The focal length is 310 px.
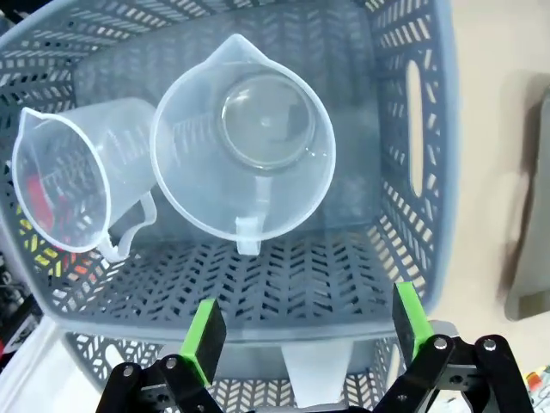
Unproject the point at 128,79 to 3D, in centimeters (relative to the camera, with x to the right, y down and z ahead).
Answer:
(-13.5, -11.9, 24.4)

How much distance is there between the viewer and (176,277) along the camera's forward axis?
24.9 centimetres

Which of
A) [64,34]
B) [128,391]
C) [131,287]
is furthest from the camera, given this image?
[131,287]

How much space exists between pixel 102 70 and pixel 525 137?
0.417 meters

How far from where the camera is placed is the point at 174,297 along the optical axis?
0.734 ft

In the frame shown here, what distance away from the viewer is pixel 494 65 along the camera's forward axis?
0.703 ft

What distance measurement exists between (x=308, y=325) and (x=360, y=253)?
3.34 inches

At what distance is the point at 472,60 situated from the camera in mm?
217

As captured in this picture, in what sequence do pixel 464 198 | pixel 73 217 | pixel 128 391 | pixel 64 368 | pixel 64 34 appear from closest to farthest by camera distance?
pixel 128 391 → pixel 64 34 → pixel 73 217 → pixel 464 198 → pixel 64 368

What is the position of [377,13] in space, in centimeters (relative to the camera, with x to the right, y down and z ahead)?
(7.3, -14.3, 18.6)

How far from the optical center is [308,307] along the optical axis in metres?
0.199

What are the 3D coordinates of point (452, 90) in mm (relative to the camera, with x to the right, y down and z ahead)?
(81, -56, 121)

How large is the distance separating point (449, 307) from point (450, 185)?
259mm

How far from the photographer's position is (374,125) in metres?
0.246

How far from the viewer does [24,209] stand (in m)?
0.175

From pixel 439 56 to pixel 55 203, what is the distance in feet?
0.867

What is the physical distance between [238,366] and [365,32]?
1.350ft

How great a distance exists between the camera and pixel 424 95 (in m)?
0.148

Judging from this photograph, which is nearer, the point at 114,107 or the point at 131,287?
the point at 114,107

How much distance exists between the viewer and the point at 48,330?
1.244 meters

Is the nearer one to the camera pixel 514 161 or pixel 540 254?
pixel 514 161

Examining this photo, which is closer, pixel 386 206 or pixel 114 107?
pixel 114 107

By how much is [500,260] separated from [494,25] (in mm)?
255
